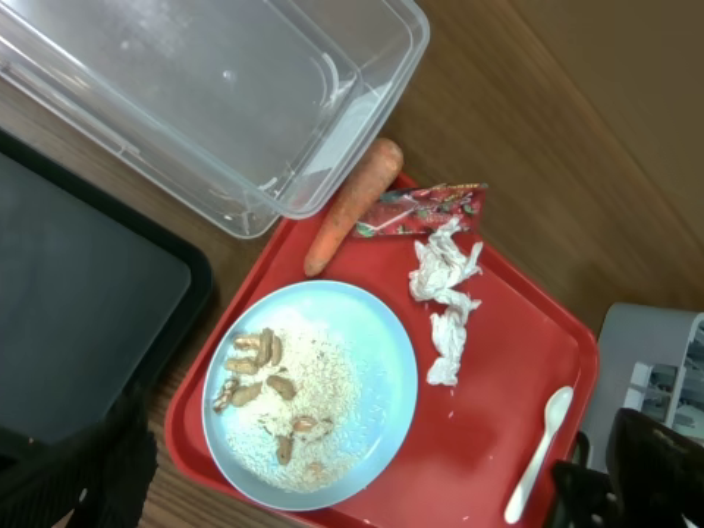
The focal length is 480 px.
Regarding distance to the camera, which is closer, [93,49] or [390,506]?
[93,49]

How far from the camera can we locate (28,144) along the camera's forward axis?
0.322 meters

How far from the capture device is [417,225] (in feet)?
1.449

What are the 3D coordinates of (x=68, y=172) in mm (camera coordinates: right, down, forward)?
(-190, -62, 330)

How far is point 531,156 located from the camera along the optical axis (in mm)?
524

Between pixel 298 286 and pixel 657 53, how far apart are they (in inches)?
17.24

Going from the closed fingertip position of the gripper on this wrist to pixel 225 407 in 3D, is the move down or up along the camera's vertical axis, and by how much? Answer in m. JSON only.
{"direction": "down", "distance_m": 0.076}

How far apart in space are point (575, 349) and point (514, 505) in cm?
18.7

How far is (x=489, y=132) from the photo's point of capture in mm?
500

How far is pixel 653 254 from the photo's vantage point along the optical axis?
61.6cm

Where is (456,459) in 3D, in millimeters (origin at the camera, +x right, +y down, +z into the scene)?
(105, 195, 465)

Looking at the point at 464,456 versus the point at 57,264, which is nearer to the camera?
the point at 57,264

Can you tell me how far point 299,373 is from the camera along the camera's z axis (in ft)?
1.283

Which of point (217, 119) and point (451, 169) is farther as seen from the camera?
point (451, 169)

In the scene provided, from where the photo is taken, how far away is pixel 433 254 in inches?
17.50

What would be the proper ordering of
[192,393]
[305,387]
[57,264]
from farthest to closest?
1. [305,387]
2. [192,393]
3. [57,264]

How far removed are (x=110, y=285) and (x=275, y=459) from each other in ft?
0.599

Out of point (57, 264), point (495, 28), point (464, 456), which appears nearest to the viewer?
point (57, 264)

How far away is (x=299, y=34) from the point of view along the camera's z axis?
410 mm

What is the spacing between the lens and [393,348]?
1.394 ft

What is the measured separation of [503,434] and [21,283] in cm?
44.6

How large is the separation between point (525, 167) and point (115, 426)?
0.513m

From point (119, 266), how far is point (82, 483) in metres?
0.295

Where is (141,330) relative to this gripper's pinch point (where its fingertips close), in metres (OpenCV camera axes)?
(-0.155, 0.014, 0.254)

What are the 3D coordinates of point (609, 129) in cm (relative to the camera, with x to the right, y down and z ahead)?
(32.7, -17.0, 58.2)

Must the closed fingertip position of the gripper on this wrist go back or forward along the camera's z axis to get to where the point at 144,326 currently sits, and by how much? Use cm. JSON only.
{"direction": "forward", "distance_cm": 25.5}

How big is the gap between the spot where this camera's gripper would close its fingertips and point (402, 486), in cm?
38.7
